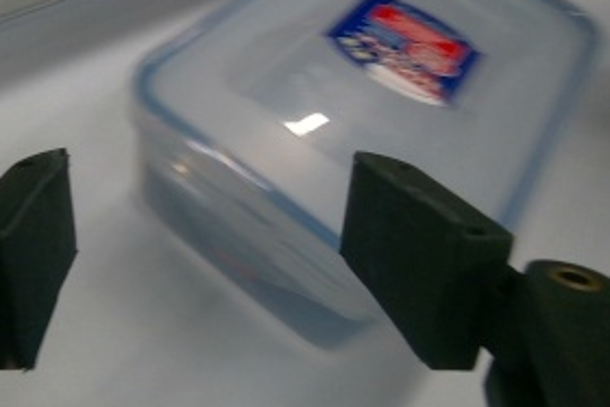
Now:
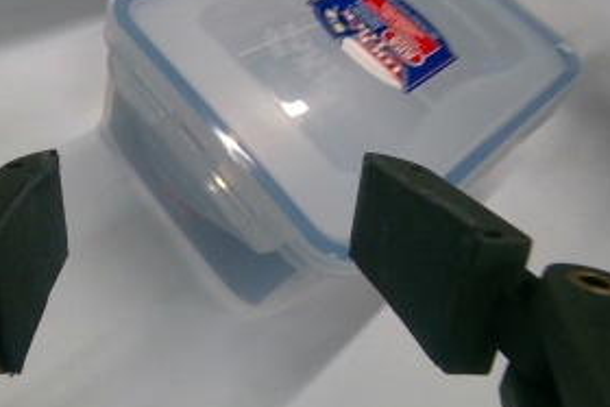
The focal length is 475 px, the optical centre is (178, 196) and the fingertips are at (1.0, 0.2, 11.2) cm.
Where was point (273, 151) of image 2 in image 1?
[298, 181]
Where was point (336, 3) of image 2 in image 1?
[346, 27]
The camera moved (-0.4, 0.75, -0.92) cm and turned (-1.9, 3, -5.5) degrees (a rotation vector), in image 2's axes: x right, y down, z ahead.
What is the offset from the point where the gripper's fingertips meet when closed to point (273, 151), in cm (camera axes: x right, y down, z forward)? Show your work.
In image 1: (298, 181)
Lens distortion: small
Without the rotation = (298, 181) rotated by (1.9, -3, 5.5) degrees = (274, 176)
Shift in y = 176 - 151 = 25 px
Pixels from centre = 176 - 196 = -20 px
Depth = (focal length * move down - pixels from centre * move ahead) / shift = (475 * 0.75 - (-20) * (-0.92)) / 25 = (356.25 - 18.4) / 25 = 337.85 / 25 = 13.5 cm
Right of the camera = (x - centre x) * depth / focal length = (273 - 178) * 13.5 / 475 = 2.7 cm
Down from the camera = (y - centre y) * depth / focal length = (151 - 196) * 13.5 / 475 = -1.3 cm
From the fingertips = (right, down, depth) - fingertips = (2.7, -1.3, 13.5) - (1.0, 0.2, 11.2) = (1.7, -1.5, 2.3) cm
Between the fingers? no
